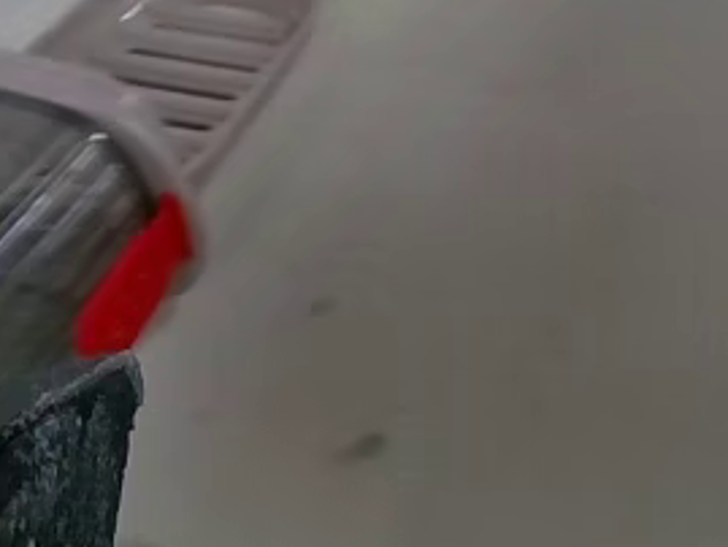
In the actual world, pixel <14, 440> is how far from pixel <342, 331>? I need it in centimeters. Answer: Approximately 10.6 cm
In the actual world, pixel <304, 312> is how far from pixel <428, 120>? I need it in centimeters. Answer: Approximately 5.6 cm
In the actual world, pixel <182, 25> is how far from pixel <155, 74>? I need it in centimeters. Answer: Approximately 1.9 cm
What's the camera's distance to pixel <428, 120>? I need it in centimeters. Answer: Approximately 21.7 cm
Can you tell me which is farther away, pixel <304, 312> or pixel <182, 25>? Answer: Pixel <182, 25>
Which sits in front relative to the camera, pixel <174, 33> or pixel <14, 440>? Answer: Pixel <14, 440>
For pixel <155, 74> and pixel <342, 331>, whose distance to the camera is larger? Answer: Pixel <155, 74>
